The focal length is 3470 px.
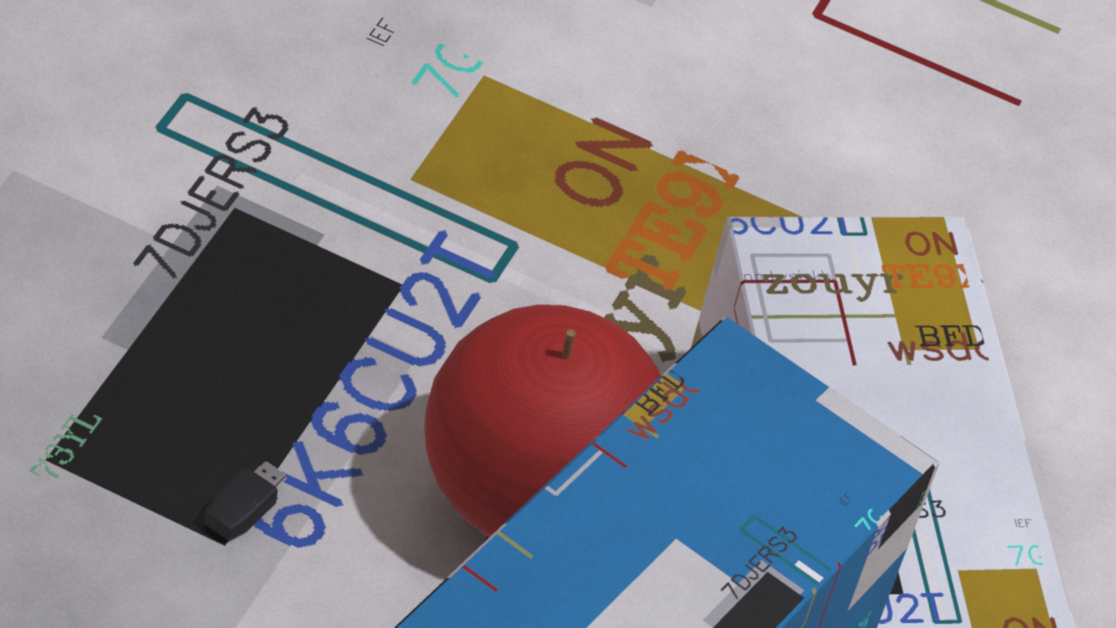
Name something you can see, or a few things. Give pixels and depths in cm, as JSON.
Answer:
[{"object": "plug", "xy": [244, 500], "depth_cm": 98.8}]

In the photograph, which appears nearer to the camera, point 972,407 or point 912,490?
point 912,490

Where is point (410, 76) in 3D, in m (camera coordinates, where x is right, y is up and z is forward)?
(-0.048, 0.076, 1.115)

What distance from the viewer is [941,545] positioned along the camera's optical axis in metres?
0.928

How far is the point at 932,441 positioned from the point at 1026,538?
0.039 metres

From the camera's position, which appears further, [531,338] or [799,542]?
[531,338]

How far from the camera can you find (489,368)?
3.163 ft

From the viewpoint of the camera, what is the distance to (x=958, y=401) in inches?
37.83

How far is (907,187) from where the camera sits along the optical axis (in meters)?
1.116

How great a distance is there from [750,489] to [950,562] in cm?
17.8

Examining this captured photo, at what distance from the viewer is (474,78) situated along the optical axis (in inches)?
44.04

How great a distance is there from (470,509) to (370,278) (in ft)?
0.370

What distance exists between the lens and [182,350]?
1.030m

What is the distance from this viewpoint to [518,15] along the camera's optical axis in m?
1.140

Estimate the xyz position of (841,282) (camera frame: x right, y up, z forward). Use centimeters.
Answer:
(8.0, 0.9, 98.3)

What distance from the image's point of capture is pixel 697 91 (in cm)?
113.0

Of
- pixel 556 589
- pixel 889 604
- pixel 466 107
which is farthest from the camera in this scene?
pixel 466 107

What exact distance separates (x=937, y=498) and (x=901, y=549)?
14.5cm
